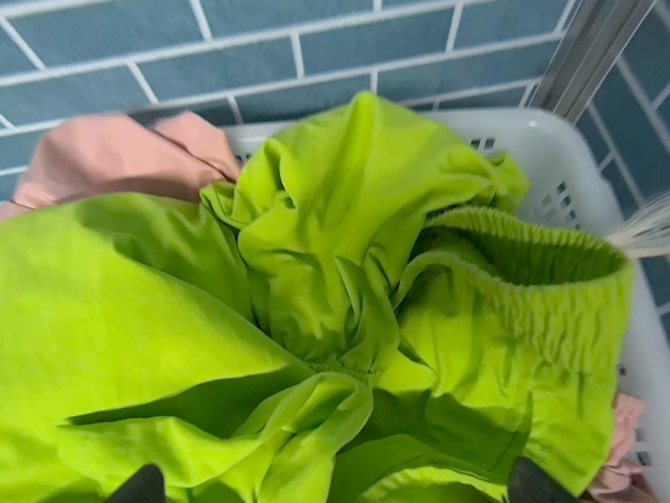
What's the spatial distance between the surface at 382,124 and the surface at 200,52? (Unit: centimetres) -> Approximately 15.3 cm.
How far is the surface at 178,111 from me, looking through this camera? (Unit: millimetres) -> Approximately 308 mm.
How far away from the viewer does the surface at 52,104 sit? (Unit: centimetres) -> About 28.8 cm.
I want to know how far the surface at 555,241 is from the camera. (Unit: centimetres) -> The surface at 555,241 sits about 17.7 cm away.
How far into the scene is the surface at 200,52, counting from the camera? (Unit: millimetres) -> It's about 269 mm away.
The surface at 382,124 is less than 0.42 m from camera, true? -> yep
